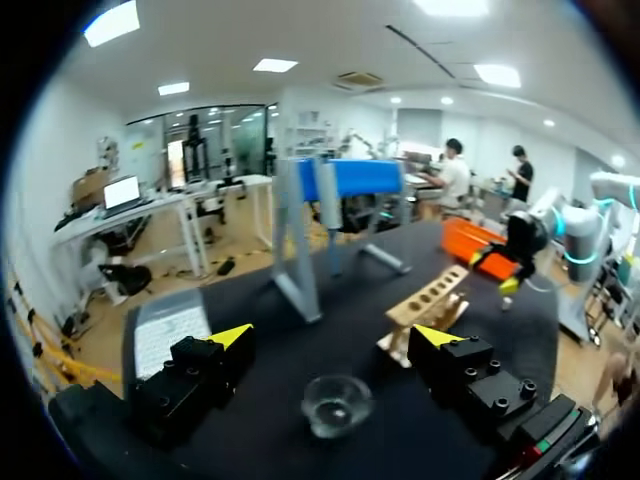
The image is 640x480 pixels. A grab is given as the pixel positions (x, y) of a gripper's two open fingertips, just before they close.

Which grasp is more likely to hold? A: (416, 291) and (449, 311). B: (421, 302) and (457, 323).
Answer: A

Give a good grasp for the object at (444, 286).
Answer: [[407, 296], [445, 317]]

